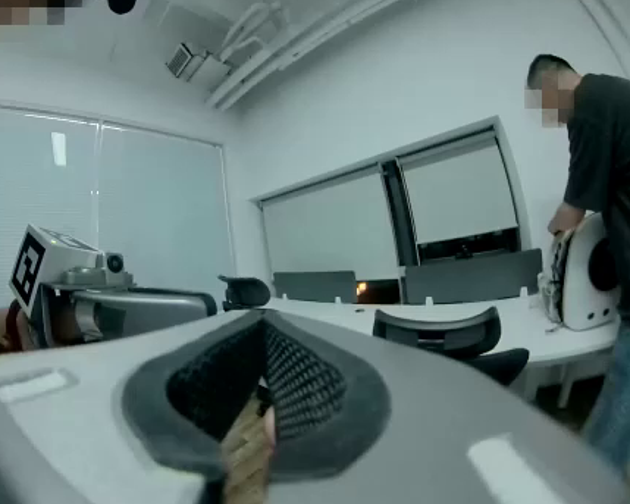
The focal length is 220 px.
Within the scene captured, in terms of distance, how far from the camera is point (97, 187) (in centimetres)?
103.6

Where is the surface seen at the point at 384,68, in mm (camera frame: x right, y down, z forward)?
(609, -1339, 1332)

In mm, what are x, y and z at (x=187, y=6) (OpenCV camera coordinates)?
(-1139, -2381, 1067)

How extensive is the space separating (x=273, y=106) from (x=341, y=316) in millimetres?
2024

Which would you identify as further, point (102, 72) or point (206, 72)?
point (206, 72)

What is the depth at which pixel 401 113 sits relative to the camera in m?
1.358

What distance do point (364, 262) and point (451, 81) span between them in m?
1.450

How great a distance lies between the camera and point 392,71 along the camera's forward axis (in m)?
1.307

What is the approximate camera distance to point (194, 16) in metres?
1.260

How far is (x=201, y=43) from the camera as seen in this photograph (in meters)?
1.557

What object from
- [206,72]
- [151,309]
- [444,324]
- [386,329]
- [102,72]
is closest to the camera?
[151,309]

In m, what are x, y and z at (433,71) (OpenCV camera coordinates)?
(0.908, -1.166, 1.174)

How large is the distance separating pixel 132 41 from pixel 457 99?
2.837 meters

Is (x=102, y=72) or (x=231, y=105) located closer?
(x=102, y=72)

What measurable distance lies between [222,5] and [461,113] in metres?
2.397

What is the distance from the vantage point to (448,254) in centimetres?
155.1

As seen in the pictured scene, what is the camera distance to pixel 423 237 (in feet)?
5.278

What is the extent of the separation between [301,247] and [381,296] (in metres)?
0.821

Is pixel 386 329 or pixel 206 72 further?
pixel 206 72

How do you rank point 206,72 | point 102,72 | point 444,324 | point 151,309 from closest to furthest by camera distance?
point 151,309, point 444,324, point 102,72, point 206,72

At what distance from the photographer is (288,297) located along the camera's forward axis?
2063 millimetres

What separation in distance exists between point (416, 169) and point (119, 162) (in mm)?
2263

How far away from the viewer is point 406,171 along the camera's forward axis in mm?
1587
